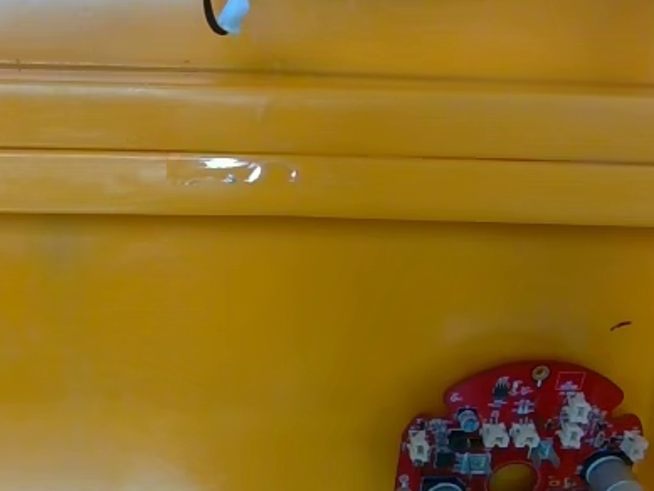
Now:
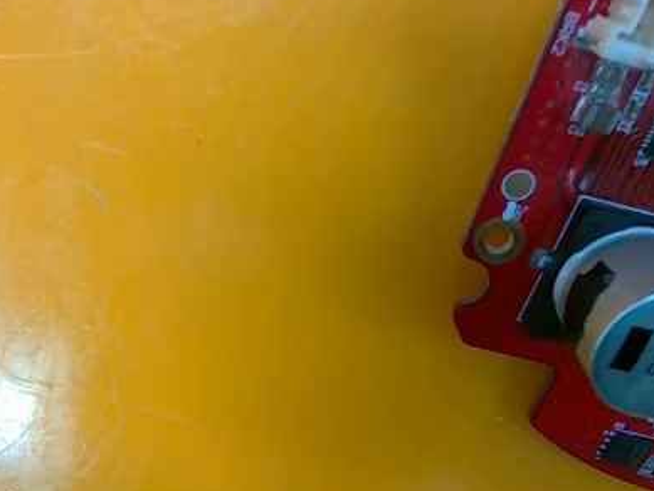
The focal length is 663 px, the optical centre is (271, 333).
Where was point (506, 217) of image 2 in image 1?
[403, 486]
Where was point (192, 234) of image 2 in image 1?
out of view
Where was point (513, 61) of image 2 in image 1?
[395, 440]
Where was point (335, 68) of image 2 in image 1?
[344, 451]
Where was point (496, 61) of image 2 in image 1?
[390, 441]
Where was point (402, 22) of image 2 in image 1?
[360, 437]
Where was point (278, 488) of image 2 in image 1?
out of view
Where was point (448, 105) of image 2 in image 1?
[379, 454]
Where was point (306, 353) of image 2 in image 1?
out of view
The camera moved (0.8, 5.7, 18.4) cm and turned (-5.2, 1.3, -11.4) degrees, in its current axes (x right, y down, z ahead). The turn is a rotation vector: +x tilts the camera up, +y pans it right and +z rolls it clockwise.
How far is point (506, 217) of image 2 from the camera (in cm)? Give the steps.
Match in image 1: (403, 486)
Lens distortion: small
Corrected for the turn = (403, 486) rotated by (5.2, -1.3, 11.4) degrees = (359, 445)
Disparity in y = 445 - 217 = 228 px
Pixels from centre = 445 - 333 = 112 px
Depth = (focal length * move down - pixels from centre * move ahead) / disparity = (663 * 5.7 - 112 * 18.4) / 228 = (3779.1 - 2060.8) / 228 = 1718.3 / 228 = 7.5 cm
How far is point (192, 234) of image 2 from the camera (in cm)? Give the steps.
Match in image 1: out of view, so can't triangulate
Estimated depth ≈ 8.6 cm
